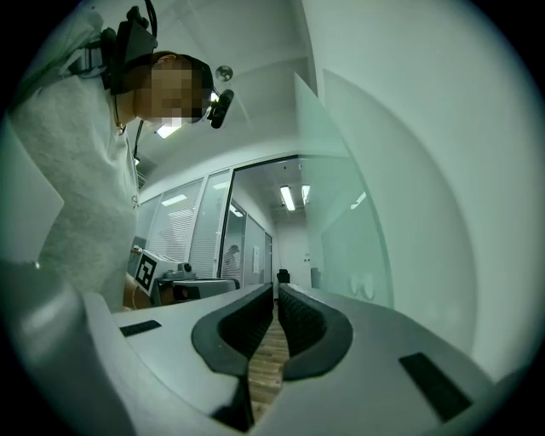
In this image, which is closer: pixel <286, 145> or pixel <198, 174>?
Answer: Pixel <286, 145>.
closer to camera: pixel <203, 131> or pixel <165, 274>?
Answer: Pixel <165, 274>.
What's the depth to pixel <216, 238>?
Answer: 122 centimeters.
What distance is pixel <240, 159> from the camera at?
Answer: 160 centimeters.
camera to pixel <189, 252> distance pls
Answer: 126 centimeters.
